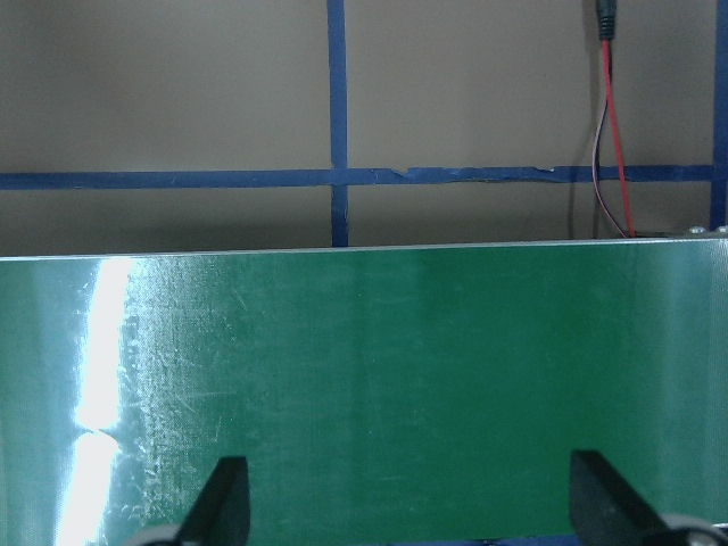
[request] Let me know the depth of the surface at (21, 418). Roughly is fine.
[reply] Somewhere near 26 cm.
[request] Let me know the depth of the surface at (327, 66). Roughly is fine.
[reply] Roughly 31 cm.
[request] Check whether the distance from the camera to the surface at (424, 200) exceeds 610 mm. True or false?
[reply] false
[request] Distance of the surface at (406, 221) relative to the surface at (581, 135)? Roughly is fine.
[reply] Close to 12 cm.
